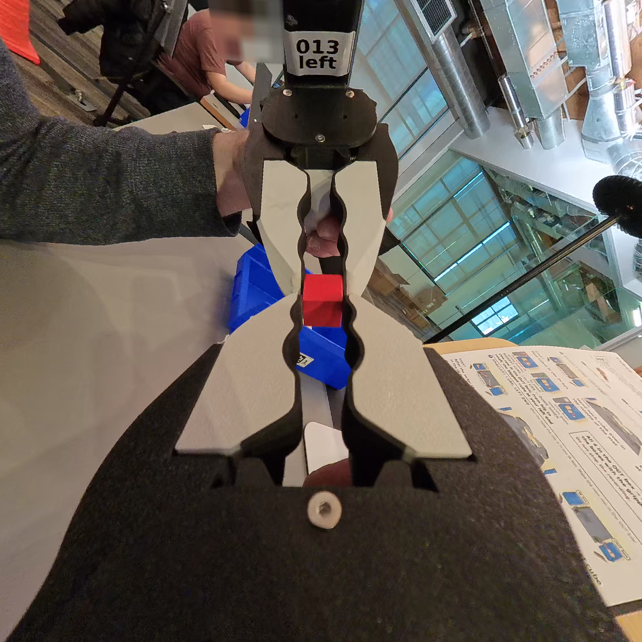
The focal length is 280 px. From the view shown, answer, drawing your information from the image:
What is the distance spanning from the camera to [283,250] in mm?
149

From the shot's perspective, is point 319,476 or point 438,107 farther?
point 438,107

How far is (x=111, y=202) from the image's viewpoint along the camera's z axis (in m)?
0.27

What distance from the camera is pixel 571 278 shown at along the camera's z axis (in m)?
4.04

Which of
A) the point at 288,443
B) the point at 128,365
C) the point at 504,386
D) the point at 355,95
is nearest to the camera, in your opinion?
the point at 288,443

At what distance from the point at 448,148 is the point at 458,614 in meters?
5.86

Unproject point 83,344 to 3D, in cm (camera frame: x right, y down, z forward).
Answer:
(-24.5, 2.5, 28.7)

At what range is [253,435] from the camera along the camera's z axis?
6.5cm

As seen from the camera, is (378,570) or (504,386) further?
(504,386)

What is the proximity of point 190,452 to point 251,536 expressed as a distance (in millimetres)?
25

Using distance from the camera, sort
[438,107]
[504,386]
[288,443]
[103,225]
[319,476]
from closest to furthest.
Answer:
[288,443], [103,225], [319,476], [504,386], [438,107]

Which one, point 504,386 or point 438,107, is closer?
point 504,386

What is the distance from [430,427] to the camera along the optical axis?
68 mm

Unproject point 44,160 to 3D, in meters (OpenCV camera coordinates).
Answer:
(-0.248, -0.144, 0.249)

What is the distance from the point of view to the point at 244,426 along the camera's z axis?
0.221ft

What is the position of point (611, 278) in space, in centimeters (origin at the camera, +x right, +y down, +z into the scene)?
(349.4, -50.8, 329.2)

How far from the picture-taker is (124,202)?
0.878 feet

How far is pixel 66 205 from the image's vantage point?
26.3cm

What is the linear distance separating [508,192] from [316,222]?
19.970 feet

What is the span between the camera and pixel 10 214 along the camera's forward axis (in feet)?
0.86

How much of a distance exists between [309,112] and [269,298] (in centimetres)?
46.9

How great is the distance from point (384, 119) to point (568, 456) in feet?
18.32

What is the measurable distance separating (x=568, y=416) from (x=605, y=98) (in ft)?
11.21
